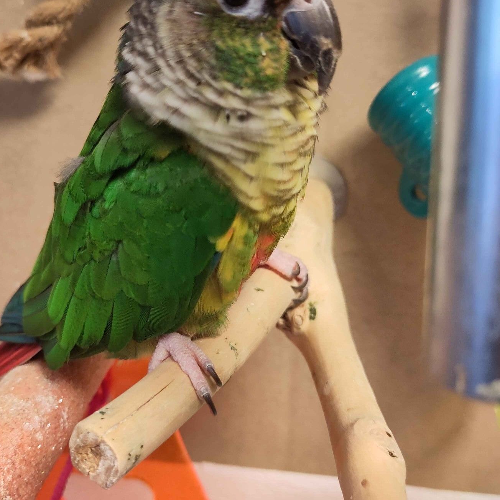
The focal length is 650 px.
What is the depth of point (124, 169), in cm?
20.0
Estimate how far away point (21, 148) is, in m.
0.314
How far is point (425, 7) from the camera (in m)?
0.278
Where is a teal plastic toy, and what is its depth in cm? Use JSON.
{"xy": [408, 128], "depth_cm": 24.9}
